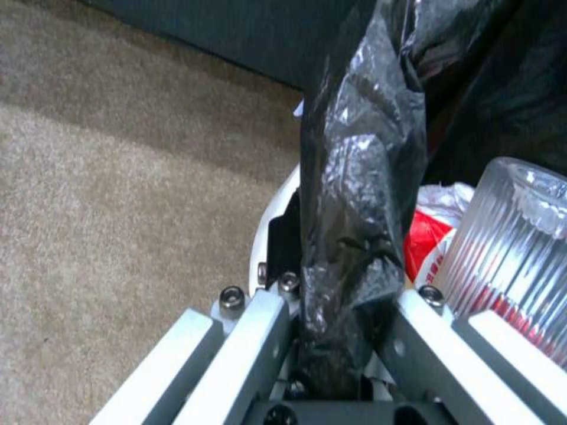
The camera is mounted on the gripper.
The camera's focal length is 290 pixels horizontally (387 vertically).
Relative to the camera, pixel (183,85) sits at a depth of 452 millimetres.
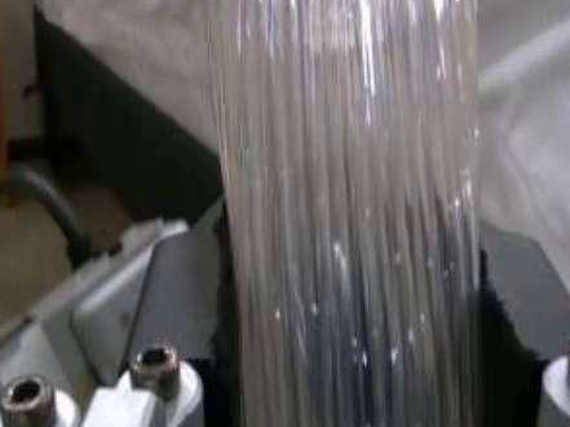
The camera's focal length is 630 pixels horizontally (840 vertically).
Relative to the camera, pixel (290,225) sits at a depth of 95 millimetres.
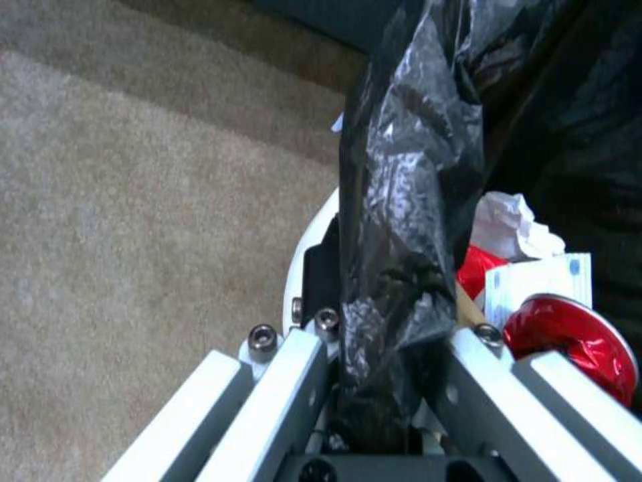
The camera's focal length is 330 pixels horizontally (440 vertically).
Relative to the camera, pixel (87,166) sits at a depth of 415 millimetres.
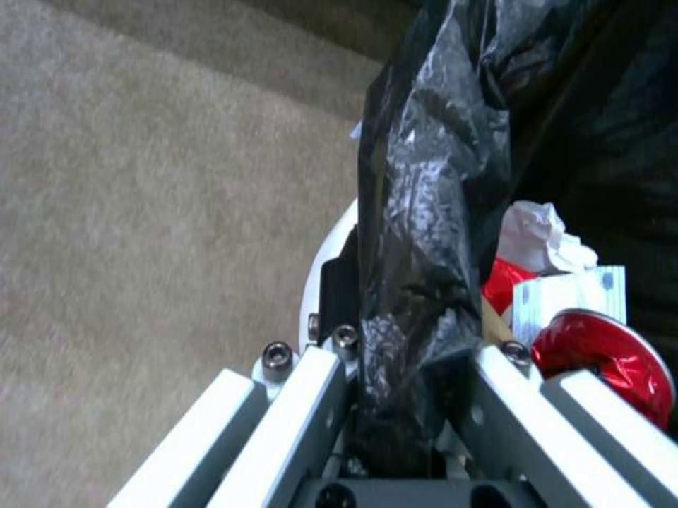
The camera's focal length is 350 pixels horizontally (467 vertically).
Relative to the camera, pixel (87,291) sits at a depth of 381 millimetres.
